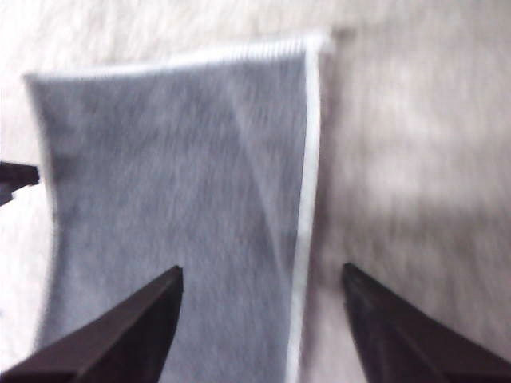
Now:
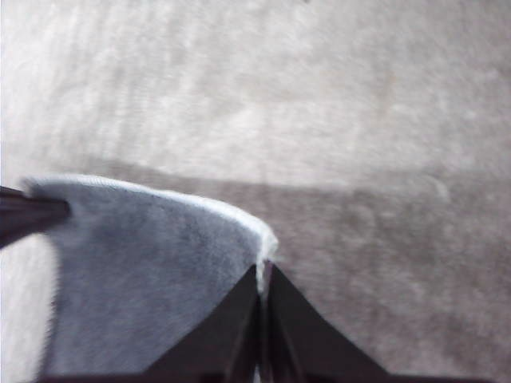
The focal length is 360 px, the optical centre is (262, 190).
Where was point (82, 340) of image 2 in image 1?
[94, 238]
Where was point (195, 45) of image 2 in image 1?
out of view
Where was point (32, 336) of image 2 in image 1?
[44, 254]
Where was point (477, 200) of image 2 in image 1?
out of view
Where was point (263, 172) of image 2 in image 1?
[256, 25]
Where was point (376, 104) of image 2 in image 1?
out of view
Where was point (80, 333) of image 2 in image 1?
[91, 233]
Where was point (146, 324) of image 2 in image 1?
[154, 202]
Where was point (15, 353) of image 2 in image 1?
[29, 276]
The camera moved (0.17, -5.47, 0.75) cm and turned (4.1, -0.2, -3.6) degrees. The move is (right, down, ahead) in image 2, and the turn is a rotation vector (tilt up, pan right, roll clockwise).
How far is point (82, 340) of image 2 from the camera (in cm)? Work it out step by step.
Match in image 1: (94, 238)
Lens distortion: small
With the camera's turn undone = (94, 238) rotated by (-4.1, 0.2, 3.6) degrees = (90, 254)
Parallax in y = 254 - 340 = -86 px
Pixels from centre = 254 - 190 = 64 px
Depth = (focal length × move down - pixels from centre × move ahead) / parallax = (360 × (-5.47) - 64 × 0.75) / (-86) = (-1969.2 - 48) / (-86) = -2017.2 / (-86) = 23.5 cm
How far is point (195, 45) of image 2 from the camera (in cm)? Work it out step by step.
Match in image 1: out of view, so can't triangulate
Depth ≈ 21.3 cm
